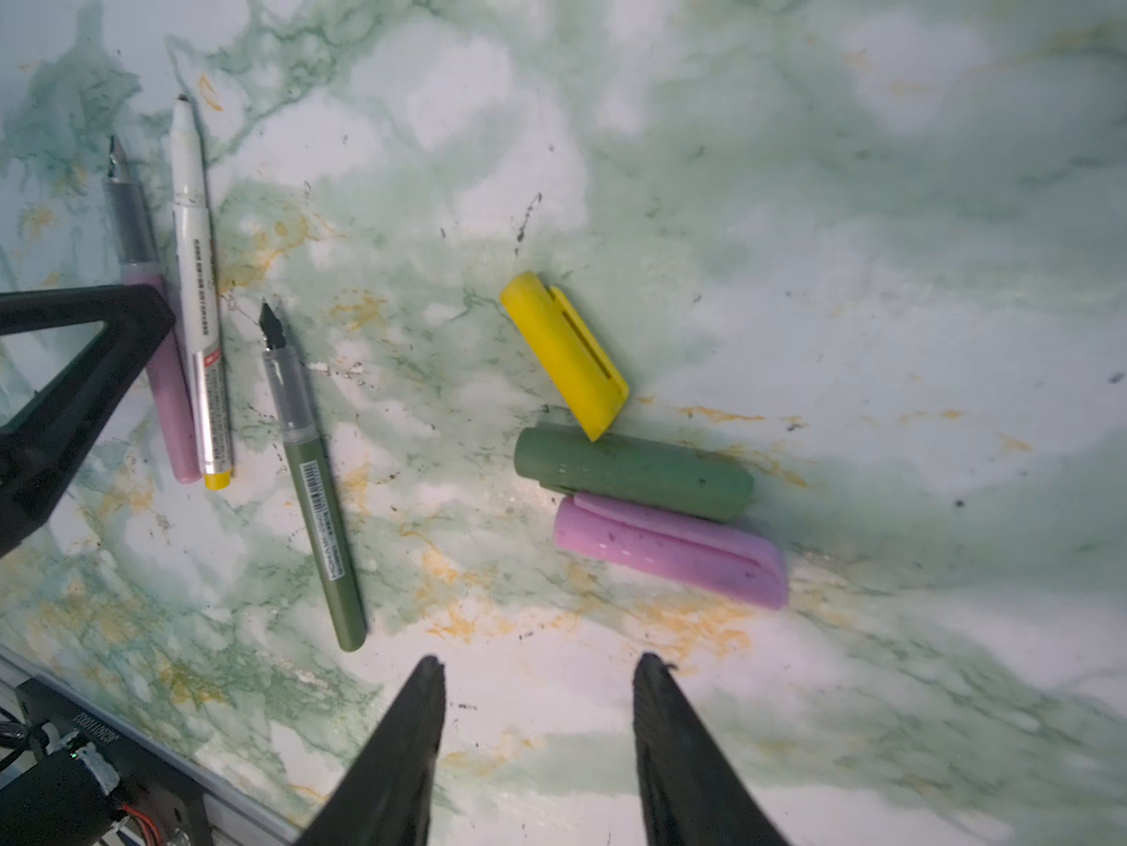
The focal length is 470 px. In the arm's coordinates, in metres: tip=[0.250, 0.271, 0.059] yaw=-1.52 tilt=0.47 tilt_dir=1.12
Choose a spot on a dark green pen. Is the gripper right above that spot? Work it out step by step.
Dark green pen: at (303, 442)
Spot straight below the gripper: (597, 557)
Gap right in the picture ≈ -0.102 m
Gap up in the picture ≈ 0.022 m
Picture right, in the arm's axes = (cos(yaw), sin(yaw)) = (cos(-1.52), sin(-1.52)) = (0.051, -0.999)
Picture up, in the arm's axes = (-sin(yaw), cos(yaw)) = (0.999, 0.051)
Move = gap right · picture right + gap up · picture up = -0.102 · (0.051, -0.999) + 0.022 · (0.999, 0.051) = (0.017, 0.103) m
Target = tip + move = (0.250, 0.271) + (0.017, 0.103) = (0.267, 0.374) m
Distance to move = √(0.017² + 0.103²) = 0.104 m
Lined up (within 0.02 m)? 0.104 ≥ 0.02, so no
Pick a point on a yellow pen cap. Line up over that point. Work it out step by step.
Yellow pen cap: at (594, 389)
Spot straight below the gripper: (597, 557)
Gap right in the picture ≈ 0.001 m
Gap up in the picture ≈ 0.049 m
Picture right, in the arm's axes = (cos(yaw), sin(yaw)) = (cos(-1.52), sin(-1.52)) = (0.051, -0.999)
Picture up, in the arm's axes = (-sin(yaw), cos(yaw)) = (0.999, 0.051)
Move = gap right · picture right + gap up · picture up = 0.001 · (0.051, -0.999) + 0.049 · (0.999, 0.051) = (0.049, 0.001) m
Target = tip + move = (0.250, 0.271) + (0.049, 0.001) = (0.299, 0.272) m
Distance to move = √(0.049² + 0.001²) = 0.049 m
Lined up before moving (within 0.02 m)? 0.049 ≥ 0.02, so no
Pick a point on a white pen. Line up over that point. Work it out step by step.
White pen: at (204, 365)
Spot straight below the gripper: (597, 557)
Gap right in the picture ≈ -0.148 m
Gap up in the picture ≈ 0.045 m
Picture right, in the arm's axes = (cos(yaw), sin(yaw)) = (cos(-1.52), sin(-1.52)) = (0.051, -0.999)
Picture up, in the arm's axes = (-sin(yaw), cos(yaw)) = (0.999, 0.051)
Move = gap right · picture right + gap up · picture up = -0.148 · (0.051, -0.999) + 0.045 · (0.999, 0.051) = (0.037, 0.150) m
Target = tip + move = (0.250, 0.271) + (0.037, 0.150) = (0.287, 0.421) m
Distance to move = √(0.037² + 0.150²) = 0.154 m
Lined up before moving (within 0.02 m)? 0.154 ≥ 0.02, so no
